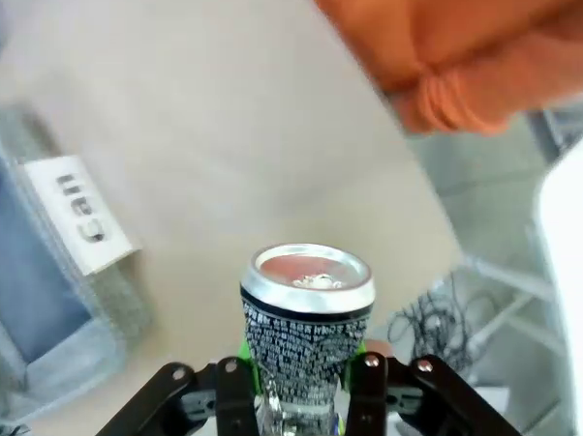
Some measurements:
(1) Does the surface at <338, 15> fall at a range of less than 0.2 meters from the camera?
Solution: No
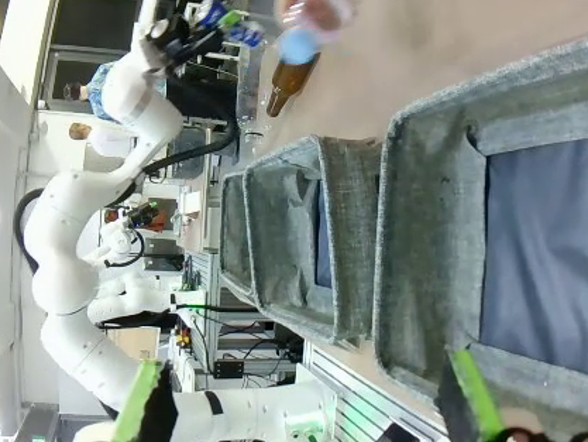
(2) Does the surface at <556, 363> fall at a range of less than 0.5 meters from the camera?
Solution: Yes
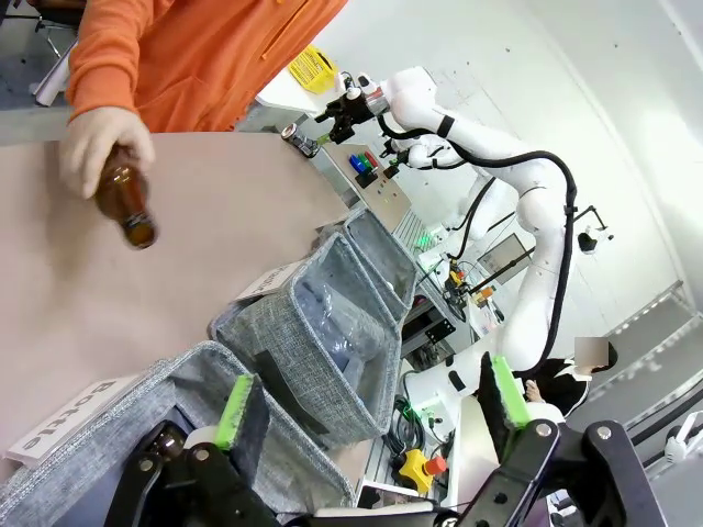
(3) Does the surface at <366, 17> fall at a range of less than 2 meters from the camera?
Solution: No
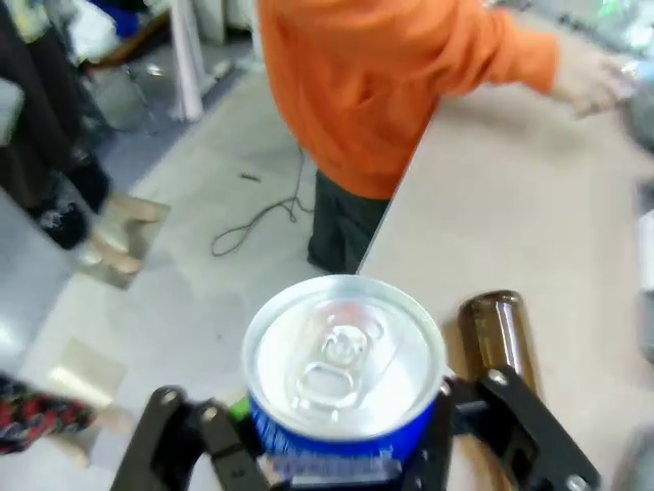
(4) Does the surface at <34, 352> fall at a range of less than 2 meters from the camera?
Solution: Yes
